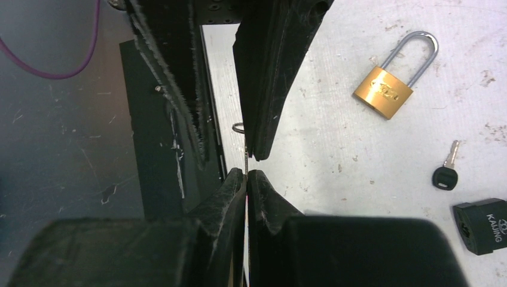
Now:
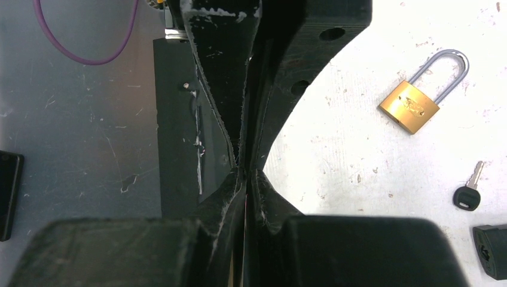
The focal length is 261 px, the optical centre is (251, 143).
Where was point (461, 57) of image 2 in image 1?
[430, 38]
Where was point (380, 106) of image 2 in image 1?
[355, 94]
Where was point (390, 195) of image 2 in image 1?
[371, 182]
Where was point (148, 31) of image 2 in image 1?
[113, 35]
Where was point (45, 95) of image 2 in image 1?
[11, 110]
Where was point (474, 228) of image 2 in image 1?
[454, 207]
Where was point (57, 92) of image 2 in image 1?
[24, 106]
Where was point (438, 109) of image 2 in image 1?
[411, 92]
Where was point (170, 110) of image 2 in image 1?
[144, 115]
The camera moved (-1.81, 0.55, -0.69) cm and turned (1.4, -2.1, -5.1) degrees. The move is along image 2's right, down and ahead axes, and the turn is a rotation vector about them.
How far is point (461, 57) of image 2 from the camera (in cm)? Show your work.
In image 1: (430, 38)
Lens distortion: small
Without the rotation = (430, 38) rotated by (-1.4, 2.1, 5.1) degrees = (451, 60)
Parallax in x = 451 - 461 = -10 px
Pixels from centre = 451 - 251 = 200 px
Depth = (focal length × move right - pixels from centre × move ahead) / parallax = (261 × (-1.81) - 200 × (-0.69)) / (-10) = (-472.41 - (-138)) / (-10) = -334.41 / (-10) = 33.4 cm
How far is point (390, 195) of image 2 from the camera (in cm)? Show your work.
In image 1: (371, 182)
Lens distortion: small
Without the rotation = (371, 182) rotated by (-1.4, 2.1, 5.1) degrees = (379, 200)
Parallax in x = 379 - 390 = -11 px
Pixels from centre = 379 - 251 = 128 px
Depth = (focal length × move right - pixels from centre × move ahead) / parallax = (261 × (-1.81) - 128 × (-0.69)) / (-11) = (-472.41 - (-88.32)) / (-11) = -384.09 / (-11) = 34.9 cm
